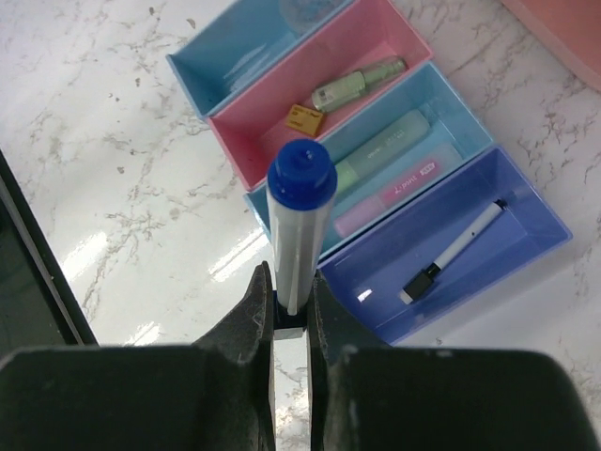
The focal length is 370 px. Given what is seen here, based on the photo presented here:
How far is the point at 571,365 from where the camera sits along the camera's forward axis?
0.906ft

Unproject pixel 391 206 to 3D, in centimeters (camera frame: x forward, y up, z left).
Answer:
(30.5, 1.7, -7.7)

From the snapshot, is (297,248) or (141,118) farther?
(141,118)

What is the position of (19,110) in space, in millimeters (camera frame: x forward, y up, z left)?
(485, 155, 373)

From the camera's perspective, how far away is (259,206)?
11.42 inches

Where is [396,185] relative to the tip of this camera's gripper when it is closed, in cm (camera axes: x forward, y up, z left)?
(15.7, 5.5, -8.4)

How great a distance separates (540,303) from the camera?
28.5cm

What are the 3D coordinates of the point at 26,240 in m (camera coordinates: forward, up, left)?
(0.471, -0.018, 0.353)

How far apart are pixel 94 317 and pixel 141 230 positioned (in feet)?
0.387

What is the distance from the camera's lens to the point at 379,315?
1.042ft

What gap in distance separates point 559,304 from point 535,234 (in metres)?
0.061

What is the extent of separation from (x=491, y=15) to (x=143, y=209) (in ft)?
1.274

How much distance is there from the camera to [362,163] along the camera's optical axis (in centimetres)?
31.6

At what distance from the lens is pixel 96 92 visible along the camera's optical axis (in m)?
0.444

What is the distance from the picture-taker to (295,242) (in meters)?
0.076

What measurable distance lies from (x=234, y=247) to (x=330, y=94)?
6.83 inches

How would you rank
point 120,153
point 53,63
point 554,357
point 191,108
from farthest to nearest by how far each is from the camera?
point 53,63 > point 120,153 > point 191,108 > point 554,357

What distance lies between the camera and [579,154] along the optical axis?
0.284 metres

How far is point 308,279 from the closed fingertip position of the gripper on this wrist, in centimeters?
5.4

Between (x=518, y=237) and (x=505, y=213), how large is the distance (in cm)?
2.1

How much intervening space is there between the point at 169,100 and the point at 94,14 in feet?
0.563

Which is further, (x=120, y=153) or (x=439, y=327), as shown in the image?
(x=120, y=153)

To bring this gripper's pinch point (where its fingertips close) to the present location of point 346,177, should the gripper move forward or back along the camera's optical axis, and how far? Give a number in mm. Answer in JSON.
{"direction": "forward", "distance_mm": 170}

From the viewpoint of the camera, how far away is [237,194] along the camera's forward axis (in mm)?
374

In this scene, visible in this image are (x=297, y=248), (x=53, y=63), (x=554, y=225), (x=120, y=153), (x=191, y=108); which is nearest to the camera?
(x=297, y=248)

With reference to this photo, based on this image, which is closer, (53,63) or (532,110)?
(532,110)

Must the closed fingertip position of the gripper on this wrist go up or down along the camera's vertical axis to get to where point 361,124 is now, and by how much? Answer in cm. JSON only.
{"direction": "up", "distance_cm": 9.9}
